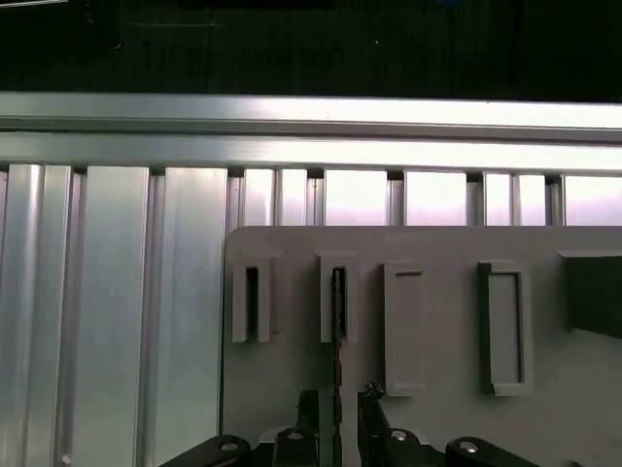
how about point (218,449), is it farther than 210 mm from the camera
nope
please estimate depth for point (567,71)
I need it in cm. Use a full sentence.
The distance between the lens and point (567,71) is 106.8 cm.
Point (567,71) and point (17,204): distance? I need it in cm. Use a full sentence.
The segment joining point (567,71) and point (17,204) has a length of 131.5 cm.
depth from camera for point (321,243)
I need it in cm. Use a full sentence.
The camera is separated from point (321,243) by 18.2 cm.
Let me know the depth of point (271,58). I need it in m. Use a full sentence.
Relative to the camera, point (271,58) sits at a depth of 1.057 m.
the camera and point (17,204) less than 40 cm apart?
yep
